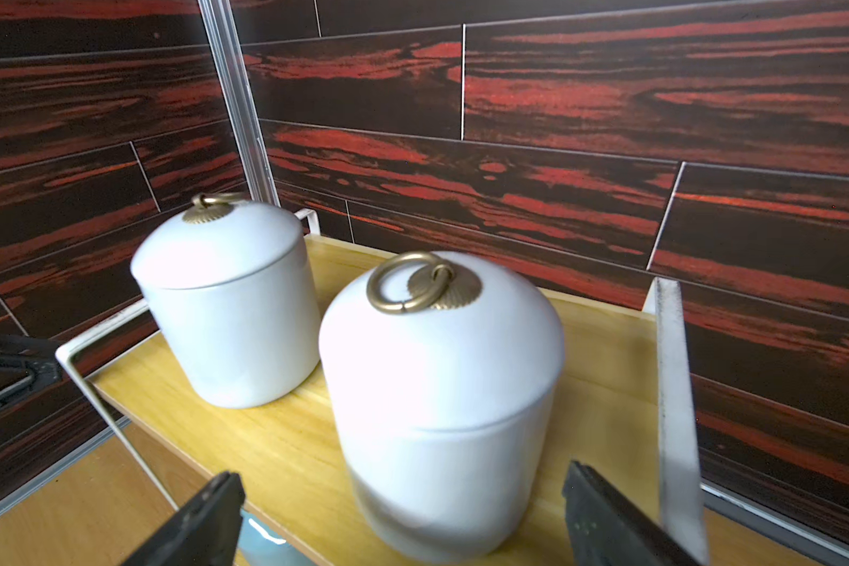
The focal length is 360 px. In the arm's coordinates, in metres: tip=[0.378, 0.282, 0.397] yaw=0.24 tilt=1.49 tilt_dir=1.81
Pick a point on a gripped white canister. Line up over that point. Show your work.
Gripped white canister: pixel (223, 277)
Spot straight below the gripper: (397, 488)
Error right in the picture ≈ -0.069 m
Error up in the picture ≈ 0.070 m
Picture right, in the arm's axes = (cos(yaw), sin(yaw)) = (cos(0.24), sin(0.24)) = (0.971, 0.238)
Picture up, in the arm's axes = (-sin(yaw), cos(yaw)) = (-0.238, 0.971)
Move = error right * picture right + error up * picture up = -0.069 * (0.971, 0.238) + 0.070 * (-0.238, 0.971) = (-0.084, 0.052) m
New position = tip + move = (0.378, 0.282) + (-0.084, 0.052) = (0.294, 0.334) m
Distance to move = sqrt((-0.084)^2 + 0.052^2) = 0.099 m
Already lined up (within 0.02 m)? 0.099 >= 0.02, so no
